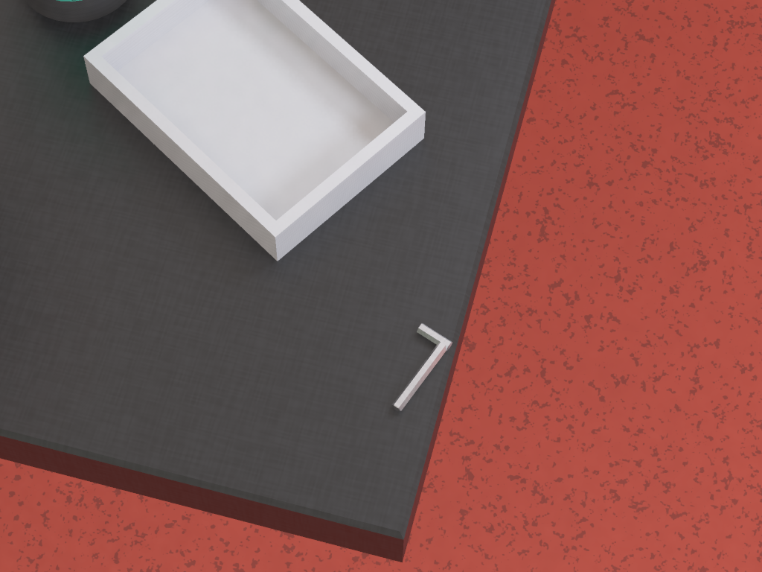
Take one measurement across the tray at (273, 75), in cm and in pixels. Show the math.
Real size ≈ 8.1 cm
Edge pixels: (183, 171), (323, 23)
Size in the image = √((323 − 183)² + (171 − 23)²) = 204 px
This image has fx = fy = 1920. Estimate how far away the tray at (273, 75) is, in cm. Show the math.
Depth = focal length × real size ÷ size in the image = 1920 × 8.1 ÷ 204 = 76.2 cm
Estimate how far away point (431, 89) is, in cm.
76.3
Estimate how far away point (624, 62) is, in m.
1.59
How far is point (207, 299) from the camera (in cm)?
72.2
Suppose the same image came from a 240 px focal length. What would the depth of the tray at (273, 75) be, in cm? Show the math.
Depth = focal length × real size ÷ size in the image = 240 × 8.1 ÷ 204 = 9.5 cm
